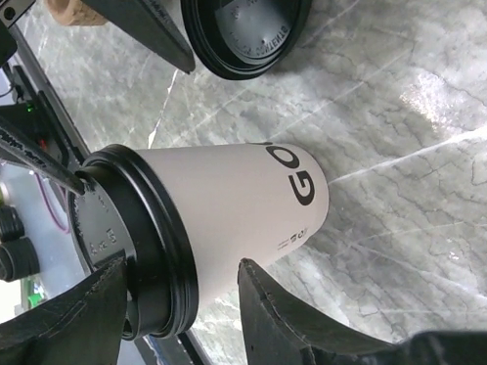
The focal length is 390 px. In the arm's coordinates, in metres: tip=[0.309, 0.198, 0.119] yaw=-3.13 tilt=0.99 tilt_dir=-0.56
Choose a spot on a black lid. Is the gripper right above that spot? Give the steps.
Black lid: at (242, 27)
Spot straight below the gripper: (182, 266)
Offset right in the picture ≈ -0.077 m, after correcting for the viewing angle (in raw pixels, the point is right of the landing spot)
Offset up in the picture ≈ 0.090 m
Picture right, in the arm's axes = (cos(yaw), sin(yaw)) = (cos(-3.13), sin(-3.13)) = (-1.000, -0.012)
Picture up, in the arm's axes = (-sin(yaw), cos(yaw)) = (0.012, -1.000)
Move = offset right × picture right + offset up × picture up = -0.077 × (-1.000, -0.012) + 0.090 × (0.012, -1.000) = (0.078, -0.089) m
Goal = tip + move = (0.309, 0.198) + (0.078, -0.089) = (0.387, 0.109) m
Length of the move = √(0.078² + (-0.089)²) = 0.118 m
Lined up (within 0.02 m)? 0.118 ≥ 0.02, so no
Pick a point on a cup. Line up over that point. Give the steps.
Cup: at (187, 211)
Spot straight below the gripper: (182, 266)
Offset right in the picture ≈ -0.004 m
Offset up in the picture ≈ 0.020 m
Picture right, in the arm's axes = (cos(yaw), sin(yaw)) = (cos(-3.13), sin(-3.13)) = (-1.000, -0.012)
Picture up, in the arm's axes = (-sin(yaw), cos(yaw)) = (0.012, -1.000)
Move = offset right × picture right + offset up × picture up = -0.004 × (-1.000, -0.012) + 0.020 × (0.012, -1.000) = (0.004, -0.020) m
Goal = tip + move = (0.309, 0.198) + (0.004, -0.020) = (0.313, 0.178) m
Length of the move = √(0.004² + (-0.020)²) = 0.02040 m
Lined up already (within 0.02 m)? 0.02040 ≥ 0.02, so no
